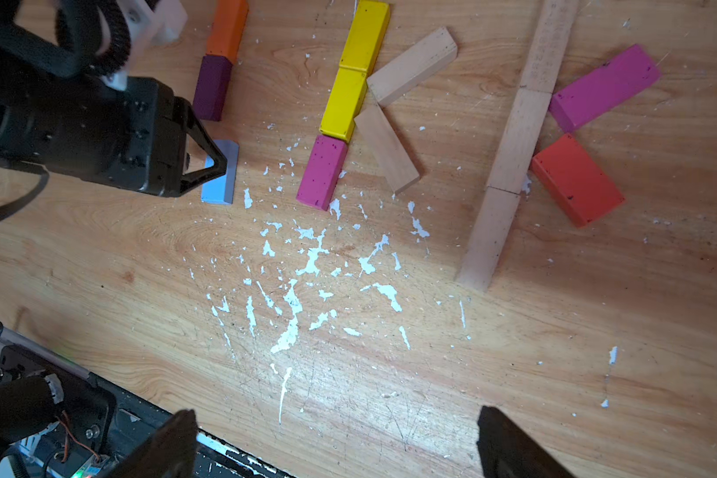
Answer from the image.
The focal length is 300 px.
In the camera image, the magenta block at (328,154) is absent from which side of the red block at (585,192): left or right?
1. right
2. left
1.
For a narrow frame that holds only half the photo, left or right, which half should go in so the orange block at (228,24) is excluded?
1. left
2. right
2.
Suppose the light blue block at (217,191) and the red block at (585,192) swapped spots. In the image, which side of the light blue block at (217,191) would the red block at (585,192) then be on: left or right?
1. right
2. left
2.
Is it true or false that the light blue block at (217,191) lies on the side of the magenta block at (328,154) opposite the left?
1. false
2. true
1.
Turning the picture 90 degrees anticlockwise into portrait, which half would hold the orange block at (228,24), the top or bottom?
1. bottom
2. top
1.
